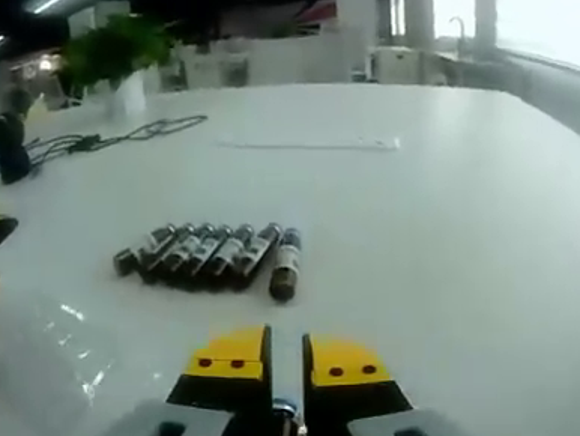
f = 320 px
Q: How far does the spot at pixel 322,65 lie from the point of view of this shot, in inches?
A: 49.4 inches
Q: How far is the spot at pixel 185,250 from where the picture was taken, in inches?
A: 9.7 inches
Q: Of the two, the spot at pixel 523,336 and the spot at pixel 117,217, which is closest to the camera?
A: the spot at pixel 523,336
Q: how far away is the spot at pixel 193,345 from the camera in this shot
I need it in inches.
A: 7.4 inches
